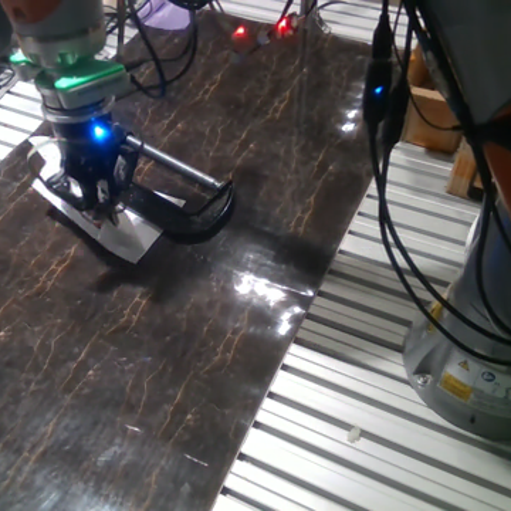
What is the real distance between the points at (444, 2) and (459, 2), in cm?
1.2
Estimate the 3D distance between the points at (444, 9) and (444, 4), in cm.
0.4
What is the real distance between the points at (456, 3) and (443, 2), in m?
0.011
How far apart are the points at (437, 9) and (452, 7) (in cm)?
1.6
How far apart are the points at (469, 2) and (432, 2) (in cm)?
3.5
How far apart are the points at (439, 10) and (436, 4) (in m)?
0.005
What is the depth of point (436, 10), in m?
0.492
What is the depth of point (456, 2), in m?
0.467
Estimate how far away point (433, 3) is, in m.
0.488
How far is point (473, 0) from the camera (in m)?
0.457
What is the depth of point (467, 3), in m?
0.462
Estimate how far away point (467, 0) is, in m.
0.460
